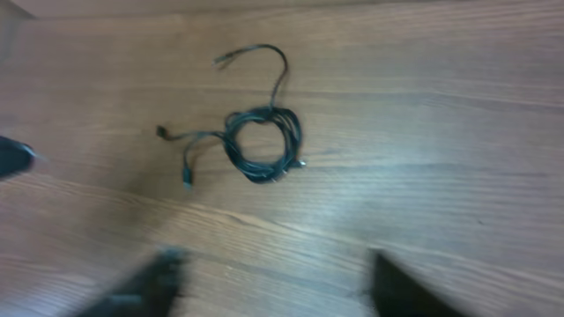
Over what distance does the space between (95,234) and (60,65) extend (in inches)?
16.36

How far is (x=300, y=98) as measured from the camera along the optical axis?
471mm

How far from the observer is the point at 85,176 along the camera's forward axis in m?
0.564

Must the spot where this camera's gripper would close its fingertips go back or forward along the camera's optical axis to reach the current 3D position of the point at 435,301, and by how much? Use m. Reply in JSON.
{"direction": "back", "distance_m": 0.033}

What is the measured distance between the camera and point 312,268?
0.409 m

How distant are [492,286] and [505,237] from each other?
63 mm

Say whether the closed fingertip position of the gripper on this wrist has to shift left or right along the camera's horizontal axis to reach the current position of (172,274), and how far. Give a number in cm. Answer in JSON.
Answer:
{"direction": "left", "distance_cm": 3.2}

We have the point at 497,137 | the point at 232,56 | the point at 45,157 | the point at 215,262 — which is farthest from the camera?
the point at 45,157

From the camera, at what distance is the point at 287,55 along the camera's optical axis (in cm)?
49.5

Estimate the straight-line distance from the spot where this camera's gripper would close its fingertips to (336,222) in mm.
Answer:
335

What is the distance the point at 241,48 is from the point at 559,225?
0.526m

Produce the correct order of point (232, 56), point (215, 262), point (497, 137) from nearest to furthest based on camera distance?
1. point (497, 137)
2. point (215, 262)
3. point (232, 56)

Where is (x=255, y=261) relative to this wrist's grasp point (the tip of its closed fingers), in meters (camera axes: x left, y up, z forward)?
(0.037, -0.125, 0.340)

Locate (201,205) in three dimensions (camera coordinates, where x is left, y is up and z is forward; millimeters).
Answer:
(131, -81, 480)

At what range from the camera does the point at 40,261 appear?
1.812ft

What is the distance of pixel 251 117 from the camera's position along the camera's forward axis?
486mm

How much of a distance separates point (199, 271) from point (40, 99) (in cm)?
56.6

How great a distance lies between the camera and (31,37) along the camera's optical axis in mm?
711

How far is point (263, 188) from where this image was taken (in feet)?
1.495

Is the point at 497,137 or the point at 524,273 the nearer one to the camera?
the point at 524,273

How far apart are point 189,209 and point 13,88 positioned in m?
0.590

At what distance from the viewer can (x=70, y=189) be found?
569mm

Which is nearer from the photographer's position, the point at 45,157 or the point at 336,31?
the point at 336,31

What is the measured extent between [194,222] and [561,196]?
1.663ft

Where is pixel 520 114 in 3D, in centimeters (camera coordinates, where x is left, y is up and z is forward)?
(-32.0, 5.6, 37.6)

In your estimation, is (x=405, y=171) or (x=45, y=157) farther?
(x=45, y=157)

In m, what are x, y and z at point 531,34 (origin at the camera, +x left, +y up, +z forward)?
(-0.350, 0.170, 0.393)
